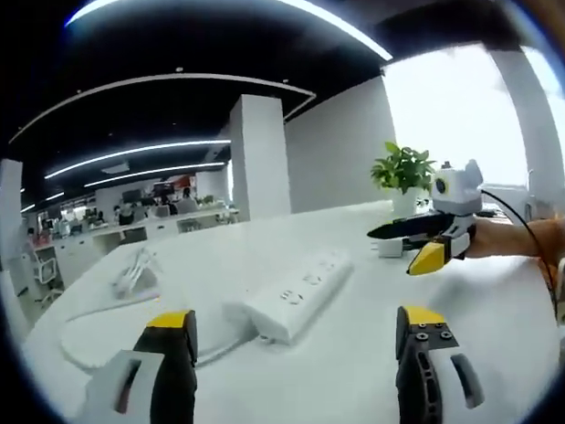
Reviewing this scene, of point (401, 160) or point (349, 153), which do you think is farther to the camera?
point (349, 153)

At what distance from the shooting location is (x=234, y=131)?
3.02 metres

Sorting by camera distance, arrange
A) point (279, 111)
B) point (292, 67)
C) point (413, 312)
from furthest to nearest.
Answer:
point (279, 111) → point (292, 67) → point (413, 312)

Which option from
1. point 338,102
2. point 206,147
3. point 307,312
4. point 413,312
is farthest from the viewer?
point 206,147

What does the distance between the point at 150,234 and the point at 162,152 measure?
3.46 meters

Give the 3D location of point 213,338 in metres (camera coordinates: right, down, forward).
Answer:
(-0.072, 0.126, 0.155)

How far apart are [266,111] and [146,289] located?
3189 mm

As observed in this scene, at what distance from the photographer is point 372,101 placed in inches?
84.76

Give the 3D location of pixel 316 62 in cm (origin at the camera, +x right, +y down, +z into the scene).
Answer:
(43.9, -211.8, 209.4)

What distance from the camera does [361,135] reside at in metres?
2.43

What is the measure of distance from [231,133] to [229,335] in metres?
3.44

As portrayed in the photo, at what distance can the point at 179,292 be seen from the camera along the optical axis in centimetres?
26.4

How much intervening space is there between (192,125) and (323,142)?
2.87m

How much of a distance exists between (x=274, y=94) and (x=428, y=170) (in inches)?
116.63

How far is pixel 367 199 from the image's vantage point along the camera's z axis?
8.309 ft

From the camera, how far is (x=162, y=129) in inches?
136.98

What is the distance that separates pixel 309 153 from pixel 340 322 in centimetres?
346.4

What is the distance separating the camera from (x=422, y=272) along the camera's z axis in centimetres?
15.2

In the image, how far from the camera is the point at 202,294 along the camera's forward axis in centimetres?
26.0

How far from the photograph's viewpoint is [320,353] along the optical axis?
0.427 feet

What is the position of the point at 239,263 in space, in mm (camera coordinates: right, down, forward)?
(-94, 111, 401)

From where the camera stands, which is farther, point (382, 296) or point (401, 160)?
point (401, 160)

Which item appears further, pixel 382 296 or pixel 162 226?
pixel 162 226
